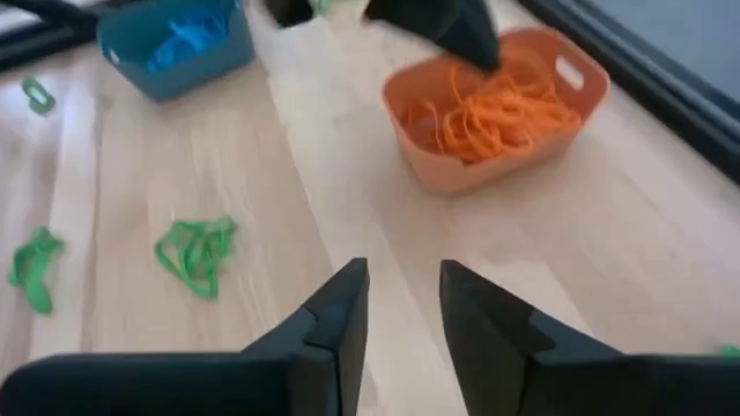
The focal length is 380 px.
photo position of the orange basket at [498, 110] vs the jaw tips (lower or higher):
higher
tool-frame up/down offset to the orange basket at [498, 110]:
24 mm up
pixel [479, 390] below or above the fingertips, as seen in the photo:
below
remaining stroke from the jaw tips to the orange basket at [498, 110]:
208 mm
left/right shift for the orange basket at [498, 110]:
89 mm right
